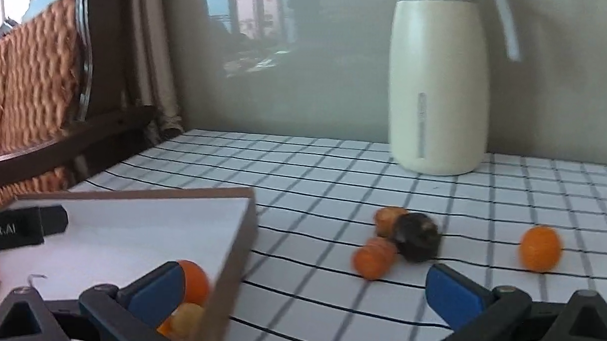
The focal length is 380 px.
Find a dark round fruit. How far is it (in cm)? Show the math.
Location: (416, 236)
Edges: (415, 213), (415, 262)
Span in pixels = 262 − 213 = 49 px
Actual span ≈ 4.0 cm
Distance from the camera = focal length × actual span ÷ span in pixels = 380 × 4.0 ÷ 49 = 31.0 cm
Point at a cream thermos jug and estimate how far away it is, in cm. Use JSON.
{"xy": [439, 99], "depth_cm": 40.7}
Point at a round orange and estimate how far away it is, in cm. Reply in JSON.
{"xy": [197, 284], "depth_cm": 25.1}
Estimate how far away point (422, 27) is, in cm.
39.1
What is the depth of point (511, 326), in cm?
7.0
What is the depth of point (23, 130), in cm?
71.8
